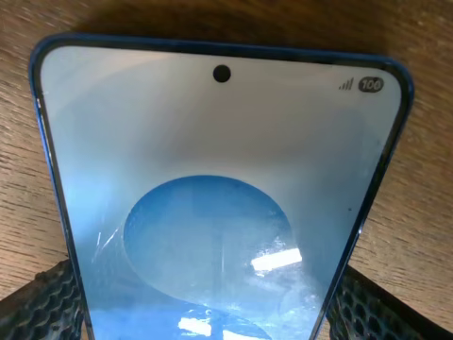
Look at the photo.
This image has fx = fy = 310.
vertical offset, wrist-cam image, gripper line to the phone at 218,142
No need to be exact. Up 0.05 m
